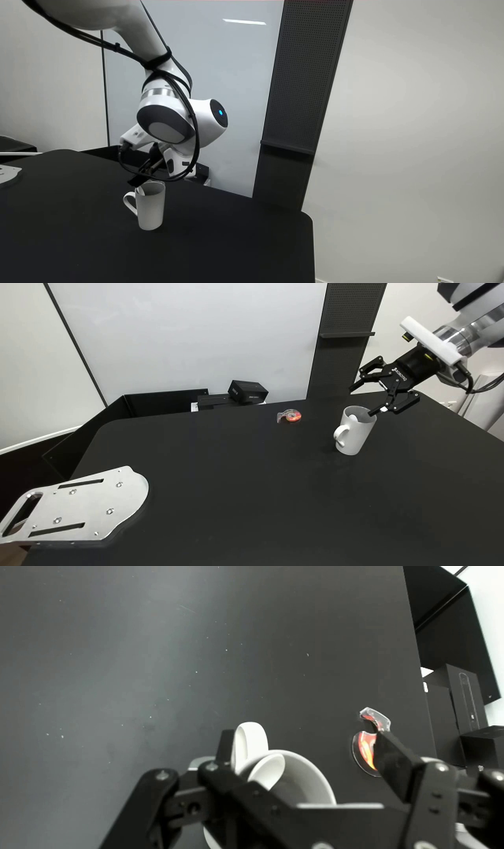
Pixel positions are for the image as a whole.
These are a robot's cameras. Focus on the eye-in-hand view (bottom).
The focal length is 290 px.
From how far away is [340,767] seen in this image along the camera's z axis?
14.59 inches

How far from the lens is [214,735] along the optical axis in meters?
0.34

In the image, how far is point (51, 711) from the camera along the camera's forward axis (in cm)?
29.2

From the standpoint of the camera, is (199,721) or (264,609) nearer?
(199,721)

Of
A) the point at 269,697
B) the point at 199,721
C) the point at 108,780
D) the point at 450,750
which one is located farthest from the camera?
the point at 450,750

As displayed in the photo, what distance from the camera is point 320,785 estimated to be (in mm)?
212

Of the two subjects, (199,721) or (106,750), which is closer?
(106,750)

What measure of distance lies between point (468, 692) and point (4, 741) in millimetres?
907

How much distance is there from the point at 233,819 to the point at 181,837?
0.21 metres

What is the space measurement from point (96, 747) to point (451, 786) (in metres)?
0.30

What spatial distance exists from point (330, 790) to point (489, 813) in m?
0.10

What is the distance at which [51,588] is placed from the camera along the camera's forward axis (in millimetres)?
346

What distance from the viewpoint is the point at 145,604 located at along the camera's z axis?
379 mm

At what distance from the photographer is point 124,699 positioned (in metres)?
0.32

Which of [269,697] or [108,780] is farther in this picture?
[269,697]

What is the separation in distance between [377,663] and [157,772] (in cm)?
44.8

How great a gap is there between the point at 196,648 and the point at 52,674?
16.1 centimetres

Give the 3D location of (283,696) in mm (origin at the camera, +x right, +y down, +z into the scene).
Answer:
(40, -16, 388)

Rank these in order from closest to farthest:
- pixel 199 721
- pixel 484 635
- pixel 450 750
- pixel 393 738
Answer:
pixel 393 738, pixel 199 721, pixel 450 750, pixel 484 635

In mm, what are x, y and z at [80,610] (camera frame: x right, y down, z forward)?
(-207, -118, 346)

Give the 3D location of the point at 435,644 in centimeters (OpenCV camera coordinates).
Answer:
(65.4, -23.1, 104.1)

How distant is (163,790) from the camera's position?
10.1cm

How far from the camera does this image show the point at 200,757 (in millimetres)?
320
